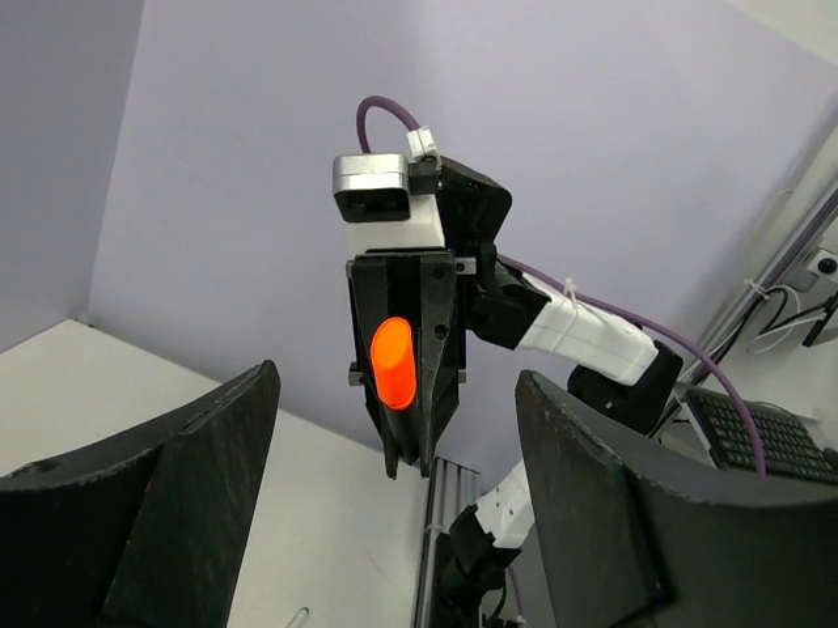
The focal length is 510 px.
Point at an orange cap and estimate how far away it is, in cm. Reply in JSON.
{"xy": [394, 363], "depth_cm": 21.0}
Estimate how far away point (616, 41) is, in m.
0.727
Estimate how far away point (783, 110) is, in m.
0.751
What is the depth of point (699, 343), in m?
0.862
